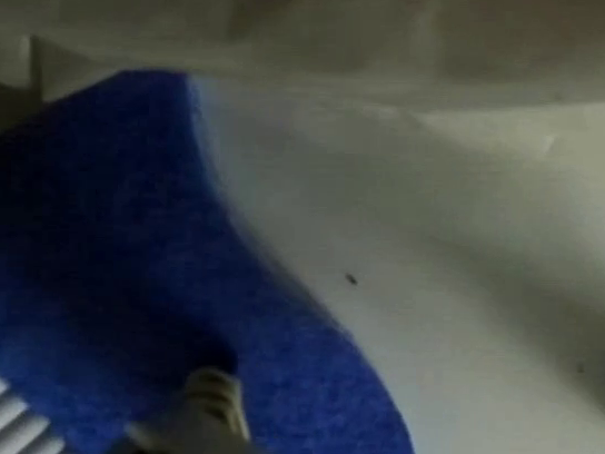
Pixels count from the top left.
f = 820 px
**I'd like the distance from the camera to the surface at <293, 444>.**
Close to 6.3 inches.

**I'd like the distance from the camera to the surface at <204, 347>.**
Close to 6.2 inches.

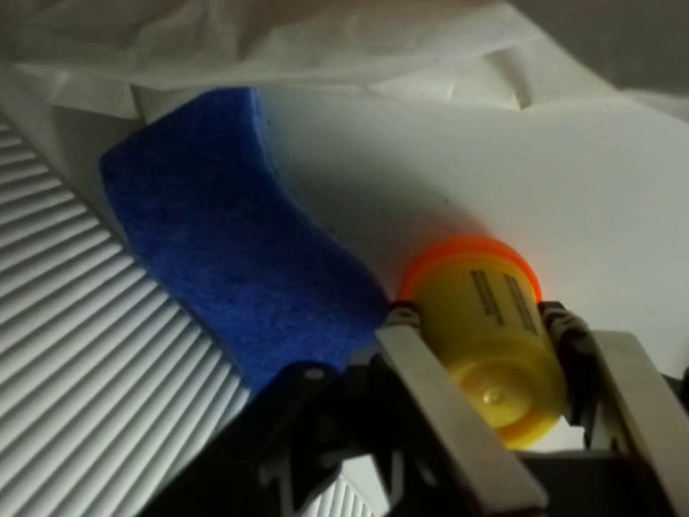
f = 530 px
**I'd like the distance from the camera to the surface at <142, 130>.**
Close to 7.4 inches.

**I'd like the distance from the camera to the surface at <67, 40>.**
Close to 7.2 inches.

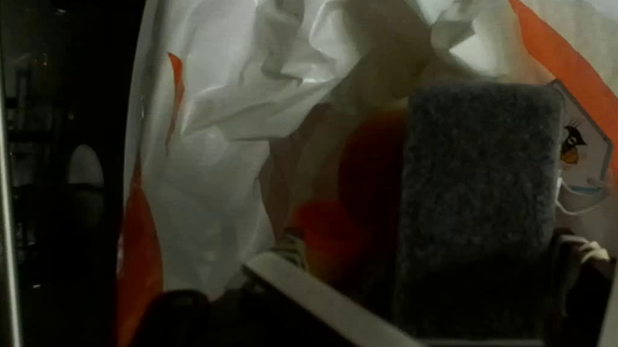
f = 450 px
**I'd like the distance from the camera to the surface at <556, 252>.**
Close to 5.8 inches.

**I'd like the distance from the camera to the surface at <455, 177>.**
Close to 6.0 inches.

